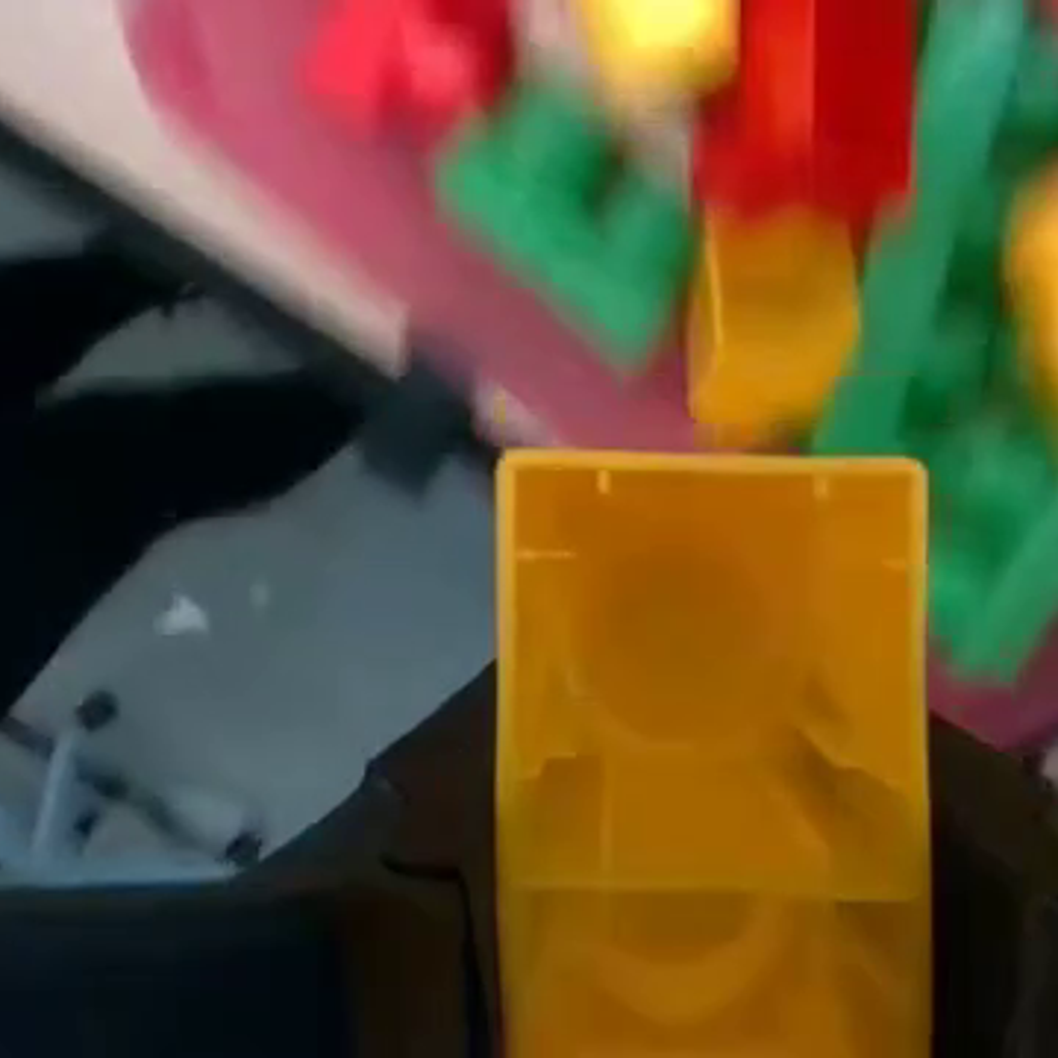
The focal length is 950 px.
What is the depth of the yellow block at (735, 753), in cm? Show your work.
Physical span ≈ 3.2 cm
Endpoints: (495, 753), (927, 753)
Span in pixels = 927 - 495 = 432 px
Distance = focal length * physical span / span in pixels = 950 * 3.2 / 432 = 7.0 cm
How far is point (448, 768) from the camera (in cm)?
7.6
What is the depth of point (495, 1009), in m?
0.068
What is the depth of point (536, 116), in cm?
21.7
